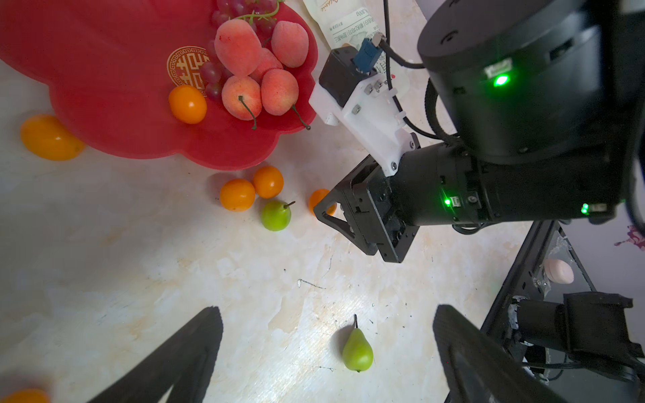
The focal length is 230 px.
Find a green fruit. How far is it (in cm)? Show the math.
Location: (276, 212)
Endpoints: (262, 211), (290, 218)
Span in pixels = √((290 - 262)² + (218 - 211)²) = 29 px
True span ≈ 2.9 cm
Depth = focal length · true span / span in pixels = 230 · 2.9 / 29 = 23.0 cm
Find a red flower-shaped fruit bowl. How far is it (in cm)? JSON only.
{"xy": [111, 52], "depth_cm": 21.2}
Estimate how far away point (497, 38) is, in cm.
7.5
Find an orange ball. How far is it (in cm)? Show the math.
Location: (267, 178)
Endpoints: (254, 187), (282, 176)
Span in pixels = √((282 - 254)² + (187 - 176)²) = 30 px
True span ≈ 3.0 cm
Depth = focal length · true span / span in pixels = 230 · 3.0 / 30 = 23.0 cm
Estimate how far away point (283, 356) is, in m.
0.224
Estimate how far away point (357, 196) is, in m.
0.157
